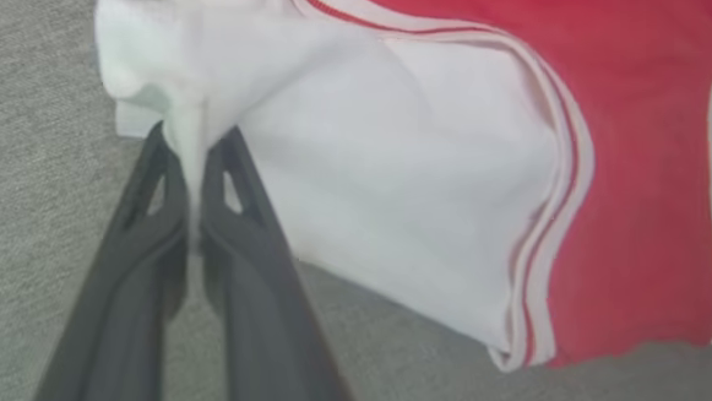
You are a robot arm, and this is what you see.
Question: distance from camera to the point at (568, 351)?
Answer: Somewhere near 19.0 cm.

Question: What distance separates the point at (289, 288) from the point at (568, 351)?
Answer: I get 13.8 cm.

Question: Camera-to-point at (664, 36) range?
Answer: About 21.3 cm.

Question: Depth reading at the point at (625, 136)?
Answer: Depth: 20.3 cm.

Question: closer one? the point at (289, 288) / the point at (691, 215)
Answer: Going with the point at (289, 288).

